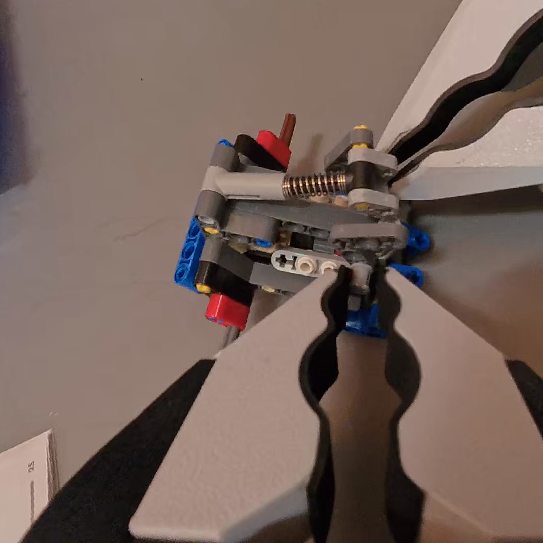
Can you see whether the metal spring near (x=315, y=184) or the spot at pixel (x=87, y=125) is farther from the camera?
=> the spot at pixel (x=87, y=125)
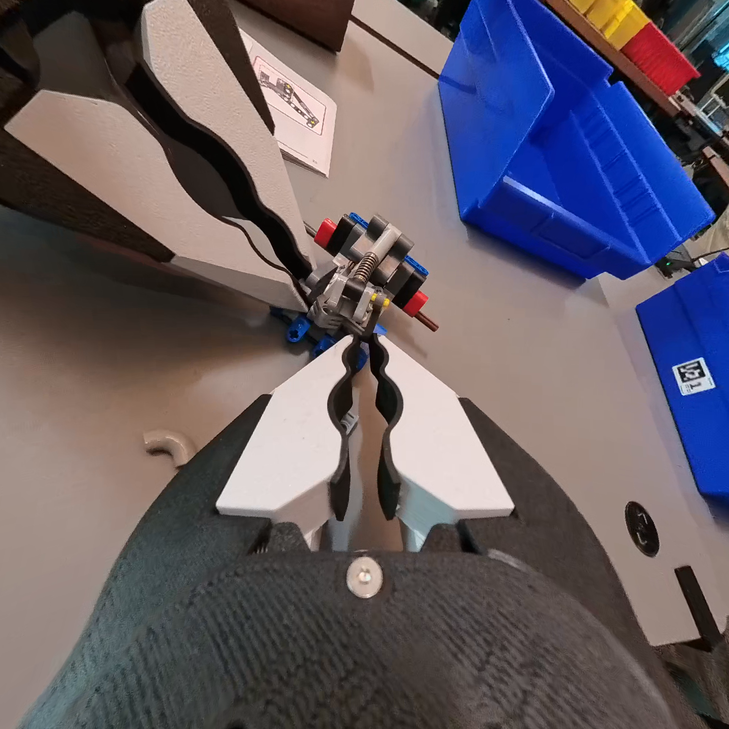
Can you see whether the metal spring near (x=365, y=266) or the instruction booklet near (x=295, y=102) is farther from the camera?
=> the instruction booklet
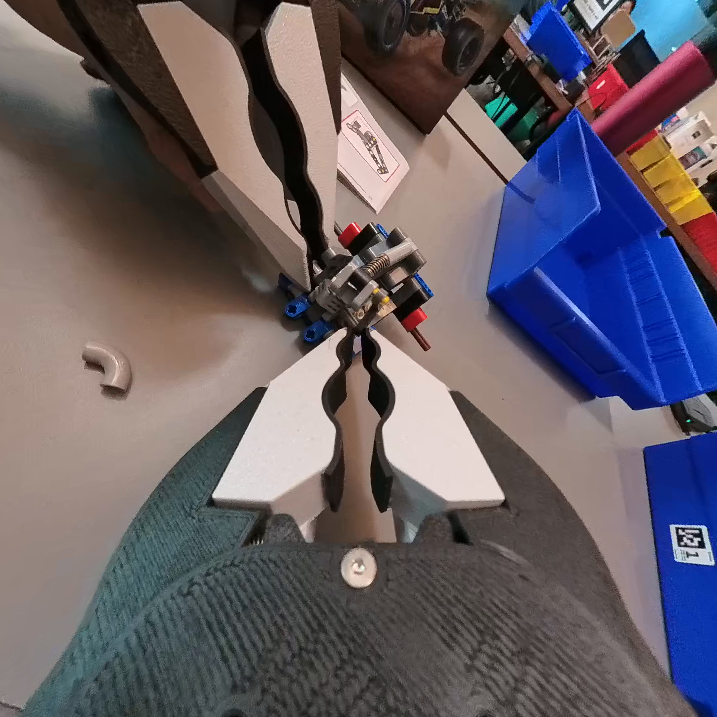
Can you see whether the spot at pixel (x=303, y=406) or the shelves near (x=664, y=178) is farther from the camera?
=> the shelves near (x=664, y=178)
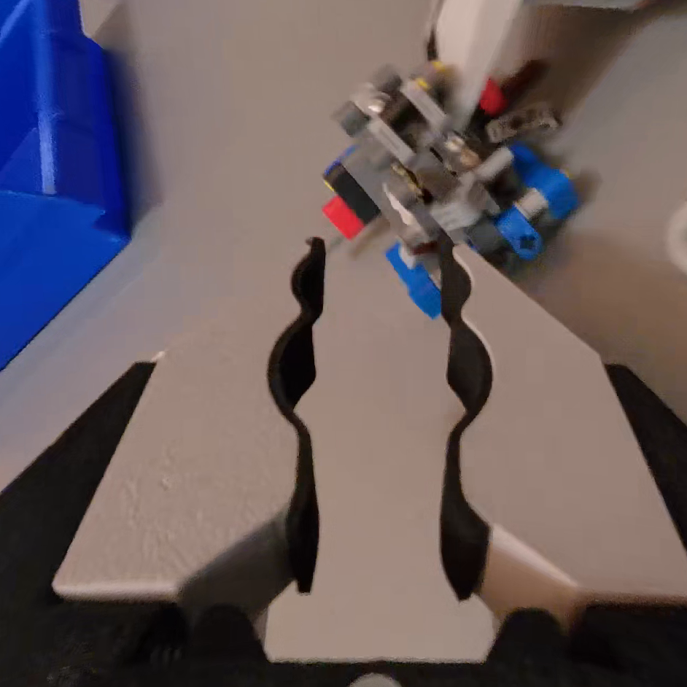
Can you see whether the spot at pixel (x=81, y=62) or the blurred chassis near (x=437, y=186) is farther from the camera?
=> the spot at pixel (x=81, y=62)
